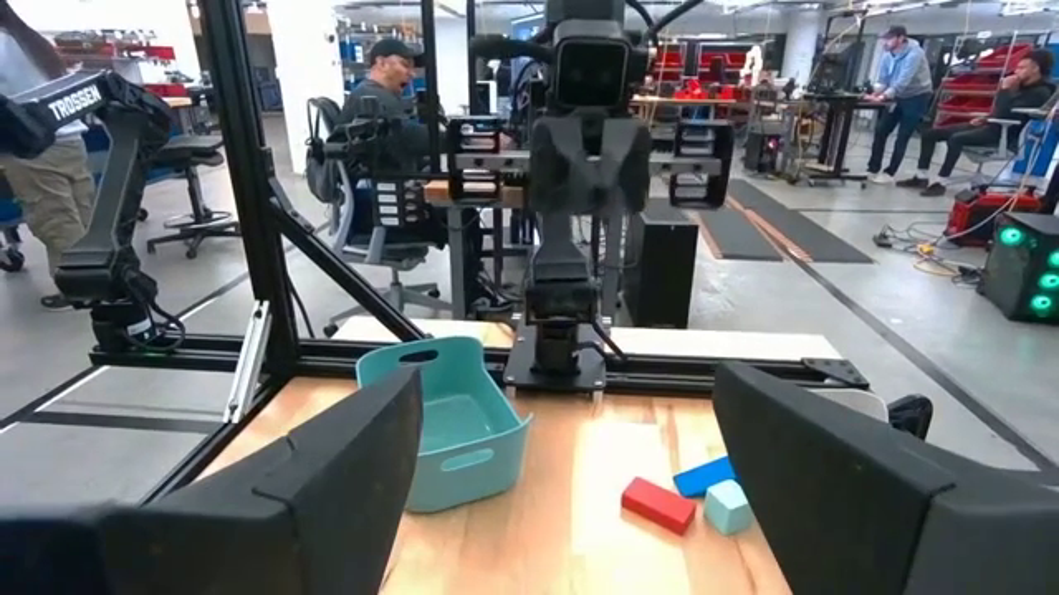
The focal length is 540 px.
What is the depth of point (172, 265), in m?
3.413
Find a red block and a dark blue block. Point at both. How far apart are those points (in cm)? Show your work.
Red block: at (649, 498), depth: about 48.5 cm
Dark blue block: at (692, 481), depth: about 51.5 cm
Gap in the image plane: about 4.9 cm
Depth gap = 51.5 - 48.5 = 3.0 cm
Total distance = sqrt(gap in the image plane^2 + depth gap^2) = sqrt(4.9^2 + 3.0^2) = 5.7 cm
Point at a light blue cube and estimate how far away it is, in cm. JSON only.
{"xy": [725, 509], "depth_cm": 45.6}
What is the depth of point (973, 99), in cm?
461.8
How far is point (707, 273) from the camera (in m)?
3.280
